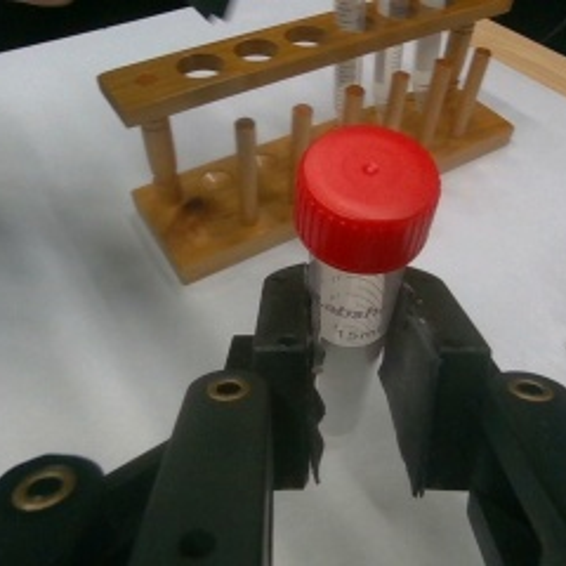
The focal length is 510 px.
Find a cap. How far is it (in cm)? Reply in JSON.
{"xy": [366, 175], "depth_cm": 6.1}
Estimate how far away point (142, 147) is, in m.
0.34
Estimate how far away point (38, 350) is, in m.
0.24
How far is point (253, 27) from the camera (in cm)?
45.8
